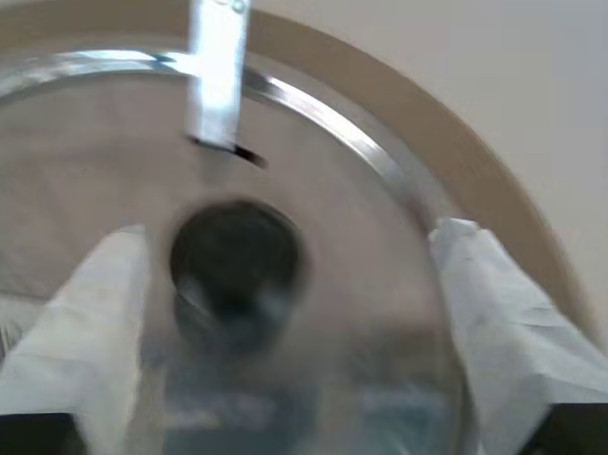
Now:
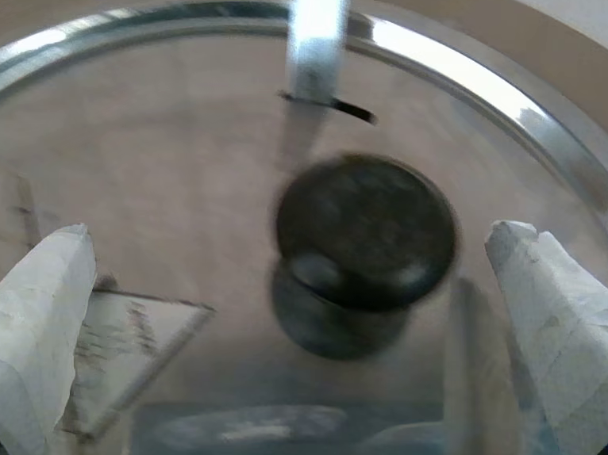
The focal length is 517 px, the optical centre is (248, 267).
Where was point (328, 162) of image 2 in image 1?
[221, 203]
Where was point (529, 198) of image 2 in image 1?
[377, 231]
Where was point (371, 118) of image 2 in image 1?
[262, 162]
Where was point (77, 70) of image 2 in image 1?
[15, 107]
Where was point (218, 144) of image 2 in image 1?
[136, 178]
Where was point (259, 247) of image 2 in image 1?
[166, 266]
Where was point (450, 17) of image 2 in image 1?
[330, 78]
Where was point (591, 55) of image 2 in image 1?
[435, 116]
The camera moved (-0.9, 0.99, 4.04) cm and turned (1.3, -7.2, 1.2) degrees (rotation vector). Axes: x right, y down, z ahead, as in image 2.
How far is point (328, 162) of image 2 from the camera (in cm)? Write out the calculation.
Same point in image 1: (221, 203)
Lens distortion: small
With the camera's turn undone = (221, 203) rotated by (-1.3, 7.2, -1.2) degrees = (285, 215)
Disparity in y = 215 - 162 = 53 px
Pixels from centre = 215 - 267 = -52 px
Depth = (focal length · move down - pixels from centre · move ahead) / disparity = (517 · 0.99 - (-52) · 4.04) / 53 = (511.83 - (-210.08)) / 53 = 721.91 / 53 = 13.6 cm
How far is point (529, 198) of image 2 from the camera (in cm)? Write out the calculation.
Same point in image 1: (377, 231)
Lens distortion: small
With the camera's turn undone = (377, 231) rotated by (-1.3, 7.2, -1.2) degrees = (448, 238)
Disparity in x = 448 - 529 = -81 px
Pixels from centre = 448 - 248 = 200 px
Depth = (focal length · move right - pixels from centre · move ahead) / disparity = (517 · (-0.9) - 200 · 4.04) / (-81) = (-465.3 - 808) / (-81) = -1273.3 / (-81) = 15.7 cm
